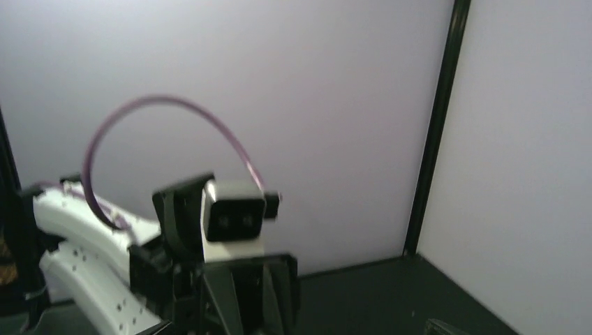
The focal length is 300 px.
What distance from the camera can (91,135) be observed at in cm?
60.0

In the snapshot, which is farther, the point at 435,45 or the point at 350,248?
the point at 350,248

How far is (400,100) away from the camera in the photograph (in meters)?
0.83

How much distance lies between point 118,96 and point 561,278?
3.156 ft

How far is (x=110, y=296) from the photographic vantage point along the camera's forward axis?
432 mm

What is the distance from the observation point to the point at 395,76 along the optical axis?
2.619 feet

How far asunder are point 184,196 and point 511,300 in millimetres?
790

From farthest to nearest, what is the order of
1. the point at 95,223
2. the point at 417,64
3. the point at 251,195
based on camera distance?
the point at 417,64, the point at 95,223, the point at 251,195

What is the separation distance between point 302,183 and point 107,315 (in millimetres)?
503

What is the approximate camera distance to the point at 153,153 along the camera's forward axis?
651 mm

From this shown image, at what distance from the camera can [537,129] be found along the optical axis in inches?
24.97

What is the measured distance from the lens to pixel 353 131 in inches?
31.63

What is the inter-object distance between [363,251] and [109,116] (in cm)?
77.1

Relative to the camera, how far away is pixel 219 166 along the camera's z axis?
709mm

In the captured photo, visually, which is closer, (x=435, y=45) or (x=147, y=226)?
(x=147, y=226)

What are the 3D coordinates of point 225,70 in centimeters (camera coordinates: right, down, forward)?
(-14.4, -21.1, 65.0)

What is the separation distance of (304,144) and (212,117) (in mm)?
233

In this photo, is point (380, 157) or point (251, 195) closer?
point (251, 195)

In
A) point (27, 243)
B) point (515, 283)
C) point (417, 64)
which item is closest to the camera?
point (27, 243)

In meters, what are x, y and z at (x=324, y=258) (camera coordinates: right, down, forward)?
(0.096, 0.268, 0.898)

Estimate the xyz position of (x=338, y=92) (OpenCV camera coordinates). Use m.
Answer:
(0.116, -0.190, 0.755)

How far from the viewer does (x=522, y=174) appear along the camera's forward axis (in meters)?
0.67

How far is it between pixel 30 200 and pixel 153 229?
0.18 m
